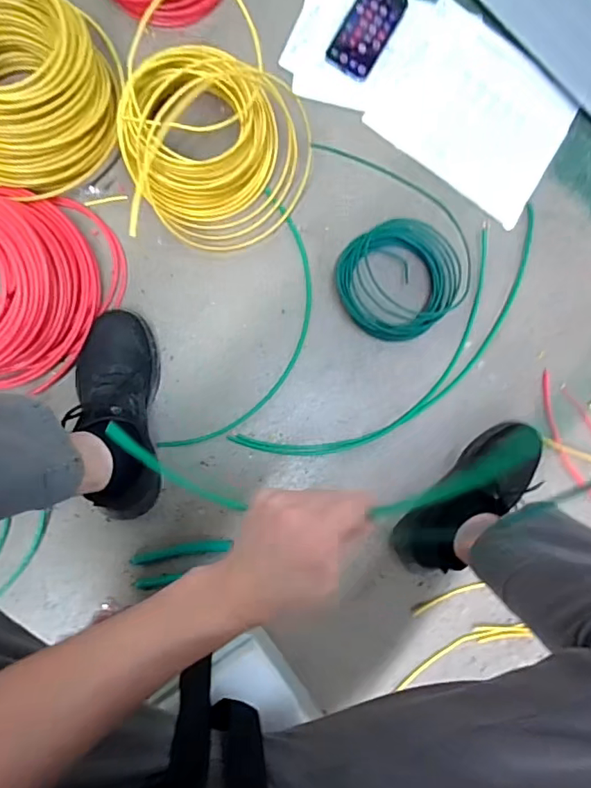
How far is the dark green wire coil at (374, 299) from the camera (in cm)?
78.3
